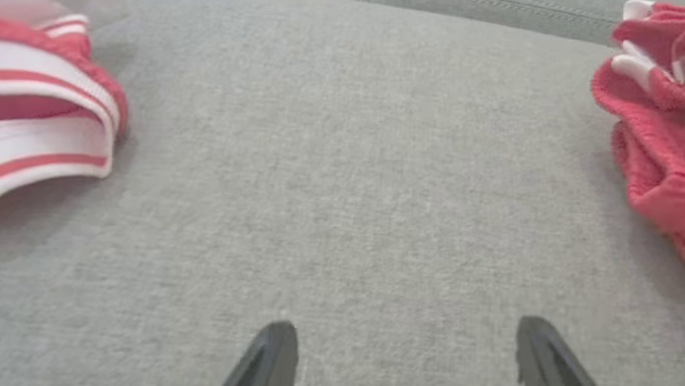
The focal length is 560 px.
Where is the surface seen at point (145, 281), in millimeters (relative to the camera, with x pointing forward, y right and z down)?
(163, -56, 26)

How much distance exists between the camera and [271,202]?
0.632 feet

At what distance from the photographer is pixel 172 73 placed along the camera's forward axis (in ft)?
0.833

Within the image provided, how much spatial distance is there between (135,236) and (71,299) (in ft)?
0.088

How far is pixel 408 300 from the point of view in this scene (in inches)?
6.44

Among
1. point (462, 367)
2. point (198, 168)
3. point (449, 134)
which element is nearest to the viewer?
point (462, 367)

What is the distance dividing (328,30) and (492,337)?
0.669 feet

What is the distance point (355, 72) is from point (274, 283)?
135 millimetres

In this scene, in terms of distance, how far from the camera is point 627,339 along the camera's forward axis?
0.517 feet

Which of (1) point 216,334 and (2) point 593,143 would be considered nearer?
(1) point 216,334

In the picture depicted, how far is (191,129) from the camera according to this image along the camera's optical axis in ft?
0.727

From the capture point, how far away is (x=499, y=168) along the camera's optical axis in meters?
0.218

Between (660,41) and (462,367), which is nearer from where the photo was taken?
(462,367)

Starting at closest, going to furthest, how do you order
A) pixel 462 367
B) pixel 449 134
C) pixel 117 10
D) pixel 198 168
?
1. pixel 462 367
2. pixel 198 168
3. pixel 449 134
4. pixel 117 10

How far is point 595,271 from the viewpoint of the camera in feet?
0.585

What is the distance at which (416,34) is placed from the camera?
1.051 ft

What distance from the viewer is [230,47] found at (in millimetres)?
279

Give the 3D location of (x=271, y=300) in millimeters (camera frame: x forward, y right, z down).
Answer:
(161, -20, 31)

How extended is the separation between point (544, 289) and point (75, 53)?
6.61 inches

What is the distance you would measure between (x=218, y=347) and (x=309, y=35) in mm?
192

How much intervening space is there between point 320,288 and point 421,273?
3.2 cm

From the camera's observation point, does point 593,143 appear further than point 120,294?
Yes

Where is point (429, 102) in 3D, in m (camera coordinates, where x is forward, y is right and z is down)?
(0.254, 0.039, -0.040)
